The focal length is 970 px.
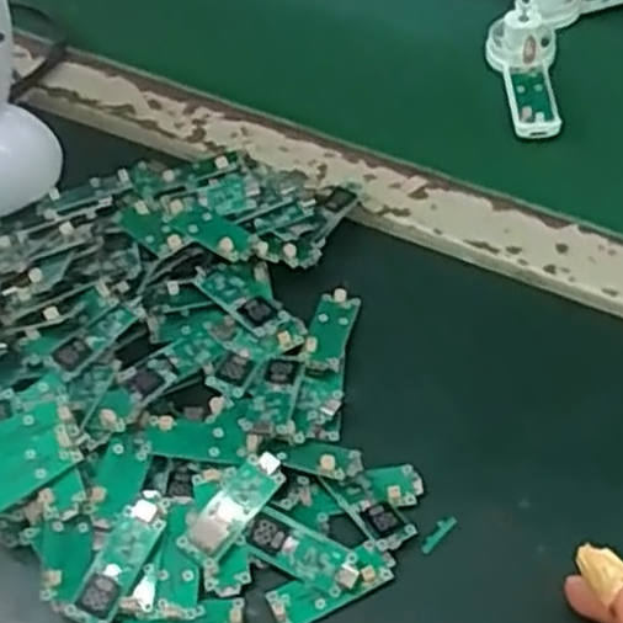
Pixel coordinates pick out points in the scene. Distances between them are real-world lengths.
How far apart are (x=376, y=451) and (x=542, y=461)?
71mm

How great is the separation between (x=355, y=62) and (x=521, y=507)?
39.2 centimetres

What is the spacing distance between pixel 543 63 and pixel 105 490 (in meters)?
0.349

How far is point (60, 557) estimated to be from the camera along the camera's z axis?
383mm

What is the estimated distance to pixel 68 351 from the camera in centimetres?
44.7

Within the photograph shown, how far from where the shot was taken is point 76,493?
0.398 m

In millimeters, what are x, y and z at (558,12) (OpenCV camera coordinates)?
(153, -184, 603)

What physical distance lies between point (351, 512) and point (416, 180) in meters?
0.205

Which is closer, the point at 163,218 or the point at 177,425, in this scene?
the point at 177,425

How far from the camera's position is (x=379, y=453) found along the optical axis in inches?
16.29

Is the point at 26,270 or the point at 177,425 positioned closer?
the point at 177,425

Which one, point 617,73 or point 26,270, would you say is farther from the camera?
point 617,73

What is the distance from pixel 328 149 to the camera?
550 millimetres

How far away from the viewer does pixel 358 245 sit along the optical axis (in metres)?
0.503

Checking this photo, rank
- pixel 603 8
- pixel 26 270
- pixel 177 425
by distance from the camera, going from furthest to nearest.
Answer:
pixel 603 8
pixel 26 270
pixel 177 425

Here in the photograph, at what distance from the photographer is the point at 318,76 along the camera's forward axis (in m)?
0.702

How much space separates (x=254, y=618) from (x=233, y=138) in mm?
288

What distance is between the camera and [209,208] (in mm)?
492

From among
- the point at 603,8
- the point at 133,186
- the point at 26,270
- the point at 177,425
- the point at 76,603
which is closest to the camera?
the point at 76,603

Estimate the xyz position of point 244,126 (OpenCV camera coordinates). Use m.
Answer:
(-0.038, -0.106, 0.565)

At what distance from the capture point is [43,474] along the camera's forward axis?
0.400 meters

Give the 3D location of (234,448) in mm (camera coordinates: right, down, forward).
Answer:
(-33, 59, 412)

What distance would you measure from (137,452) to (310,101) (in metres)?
0.382
